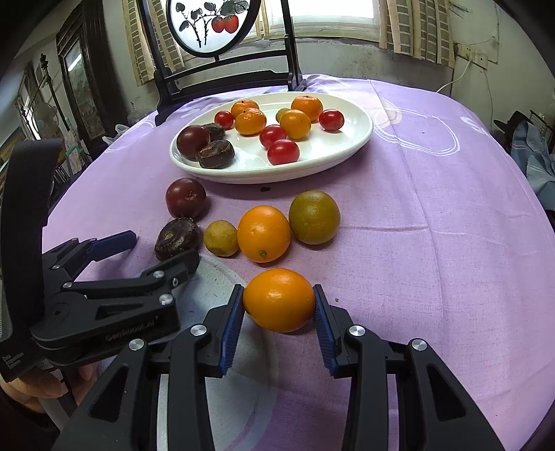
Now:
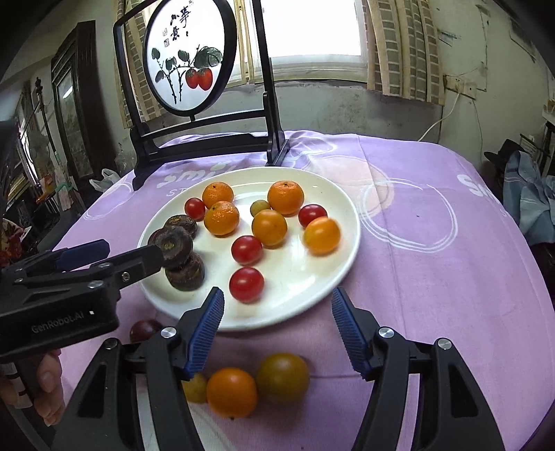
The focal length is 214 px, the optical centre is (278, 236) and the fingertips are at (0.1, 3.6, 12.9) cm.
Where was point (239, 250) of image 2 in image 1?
[268, 135]
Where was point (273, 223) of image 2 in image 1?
[299, 119]
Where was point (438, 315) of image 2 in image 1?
[448, 196]
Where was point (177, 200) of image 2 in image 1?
[207, 115]
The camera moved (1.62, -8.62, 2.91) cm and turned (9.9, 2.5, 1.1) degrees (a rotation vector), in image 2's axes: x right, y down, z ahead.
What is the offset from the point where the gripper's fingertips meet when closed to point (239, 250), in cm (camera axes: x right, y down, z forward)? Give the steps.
In image 1: (268, 135)
Lens distortion: too large to triangulate
Estimated depth ≈ 20.2 cm
Right of the camera = (x - centre x) · depth / focal length = (239 - 278) · 20.2 / 214 = -3.7 cm
Down from the camera = (y - centre y) · depth / focal length = (250 - 236) · 20.2 / 214 = 1.3 cm
From the fingertips = (right, down, depth) - fingertips = (-3.7, 1.3, 20.2) - (0.1, 3.6, 12.9) = (-3.8, -2.3, 7.3) cm
If I closed now, would that point be between the fingertips? no
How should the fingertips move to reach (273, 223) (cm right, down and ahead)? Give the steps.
In image 1: (299, 119)
Lens distortion: too large to triangulate
Estimated depth ≈ 21.2 cm
Right of the camera = (x - centre x) · depth / focal length = (273 - 278) · 21.2 / 214 = -0.5 cm
Down from the camera = (y - centre y) · depth / focal length = (223 - 236) · 21.2 / 214 = -1.3 cm
From the fingertips = (right, down, depth) - fingertips = (-0.5, -1.3, 21.2) - (0.1, 3.6, 12.9) = (-0.6, -4.9, 8.3) cm
If I closed now, would that point be between the fingertips? no
